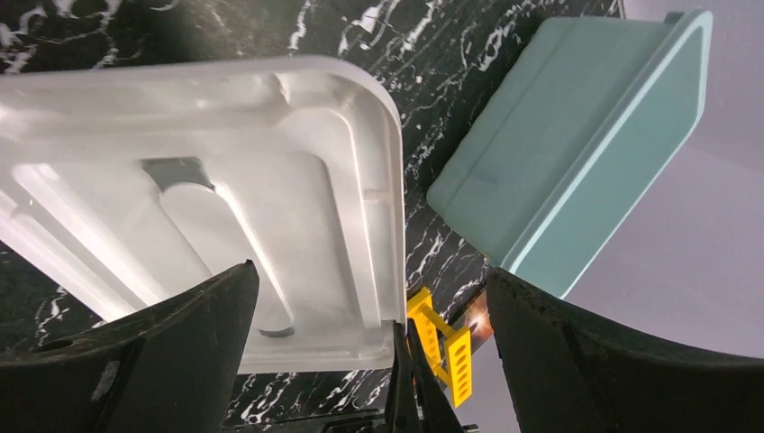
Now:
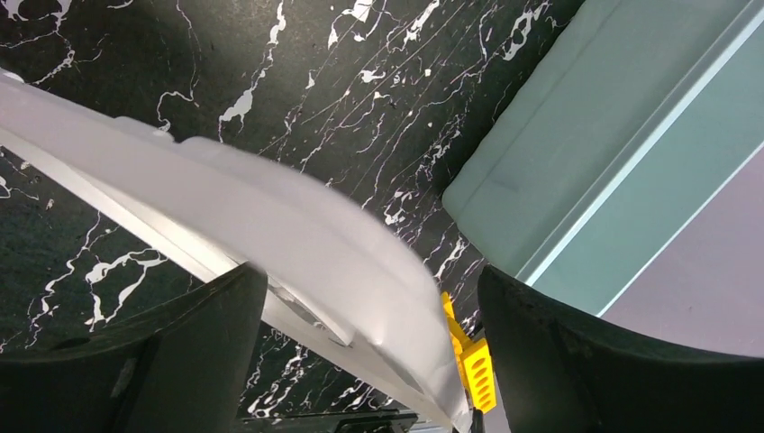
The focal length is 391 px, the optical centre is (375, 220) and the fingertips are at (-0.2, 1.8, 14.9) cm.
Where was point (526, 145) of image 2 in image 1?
[503, 144]
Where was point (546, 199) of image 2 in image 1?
[525, 190]
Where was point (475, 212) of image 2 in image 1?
[460, 205]
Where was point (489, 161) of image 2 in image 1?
[470, 159]
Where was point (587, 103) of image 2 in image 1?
[553, 107]
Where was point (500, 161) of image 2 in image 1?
[480, 159]
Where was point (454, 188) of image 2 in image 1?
[438, 185]
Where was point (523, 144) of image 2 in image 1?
[500, 144]
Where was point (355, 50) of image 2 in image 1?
[361, 57]
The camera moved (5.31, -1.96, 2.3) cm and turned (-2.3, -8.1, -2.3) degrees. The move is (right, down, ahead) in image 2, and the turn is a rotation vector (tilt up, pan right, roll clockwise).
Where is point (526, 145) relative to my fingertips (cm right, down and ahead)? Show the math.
In image 1: (503, 144)
Lens distortion: small
With the camera's turn undone = (503, 144) rotated by (2.3, 8.1, 2.3) degrees = (573, 129)
Parallax in x = 573 − 526 = 47 px
Pixels from centre = 573 − 375 = 198 px
Depth = (focal length × move right − pixels from centre × move ahead) ÷ parallax = (391 × 5.31 − 198 × 2.3) ÷ 47 = (2076.21 − 455.4) ÷ 47 = 1620.81 ÷ 47 = 34.5 cm
Right of the camera ≈ 13.5 cm
Down from the camera ≈ -6.6 cm
Offset = (right, down, depth) − fingertips = (13.5, -6.6, 34.5) − (-0.2, 1.8, 14.9) = (13.7, -8.4, 19.6) cm
Would closing now pinch that exact spot? no
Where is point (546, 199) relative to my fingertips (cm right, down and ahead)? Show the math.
In image 1: (525, 190)
Lens distortion: small
With the camera's turn undone = (525, 190) rotated by (2.3, 8.1, 2.3) degrees = (595, 179)
Parallax in x = 595 − 546 = 49 px
Pixels from centre = 595 − 375 = 220 px
Depth = (focal length × move right − pixels from centre × move ahead) ÷ parallax = (391 × 5.31 − 220 × 2.3) ÷ 49 = (2076.21 − 506) ÷ 49 = 1570.21 ÷ 49 = 32.0 cm
Right of the camera = (x − centre x) × depth ÷ focal length = (546 − 375) × 32.0 ÷ 391 = 14.0 cm
Down from the camera = (y − centre y) × depth ÷ focal length = (199 − 220) × 32.0 ÷ 391 = -1.7 cm
Offset = (right, down, depth) − fingertips = (14.0, -1.7, 32.0) − (-0.2, 1.8, 14.9) = (14.2, -3.5, 17.1) cm
Would closing now pinch that exact spot? no
